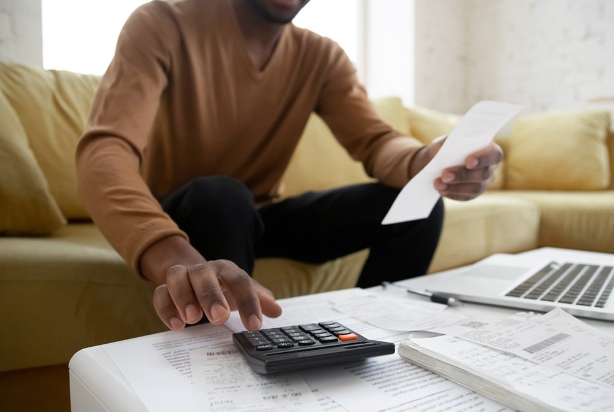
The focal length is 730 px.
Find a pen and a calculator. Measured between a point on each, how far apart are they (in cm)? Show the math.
Pen: at (427, 294), depth ≈ 103.6 cm
Calculator: at (305, 347), depth ≈ 76.3 cm
Gap across the image ≈ 17.3 cm
Depth gap = 103.6 - 76.3 = 27.3 cm
Straight-line distance = √(gap across the image² + depth gap²) = √(17.3² + 27.3²) = 32.3 cm
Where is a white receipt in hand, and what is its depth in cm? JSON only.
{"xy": [450, 157], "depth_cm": 109.9}
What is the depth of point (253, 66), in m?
1.371
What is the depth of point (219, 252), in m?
1.106
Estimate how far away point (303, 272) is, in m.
1.406
